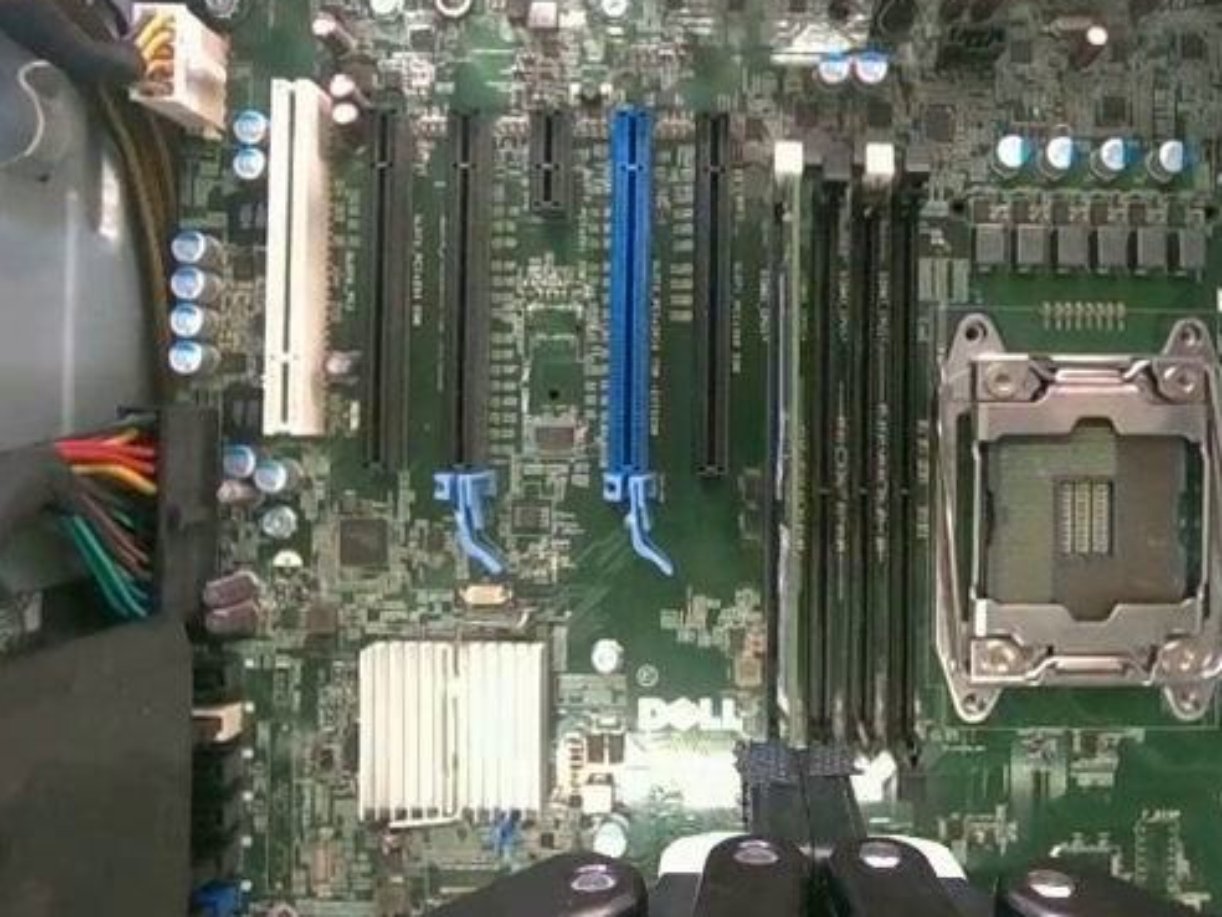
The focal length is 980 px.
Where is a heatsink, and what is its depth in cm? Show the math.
Position in the image: (448, 711)
Edge pixels: (361, 735), (547, 735)
Size in the image = 547 - 361 = 186 px
True size ≈ 4.5 cm
Depth = focal length · true size / size in the image = 980 · 4.5 / 186 = 23.7 cm
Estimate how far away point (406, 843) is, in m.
0.247
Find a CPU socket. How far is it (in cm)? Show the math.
Position in the image: (1084, 500)
Edge pixels: (1084, 356), (1084, 684)
Size in the image = 684 - 356 = 328 px
True size ≈ 8.4 cm
Depth = focal length · true size / size in the image = 980 · 8.4 / 328 = 25.1 cm
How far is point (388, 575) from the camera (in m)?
0.249
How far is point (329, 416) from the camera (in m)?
0.249
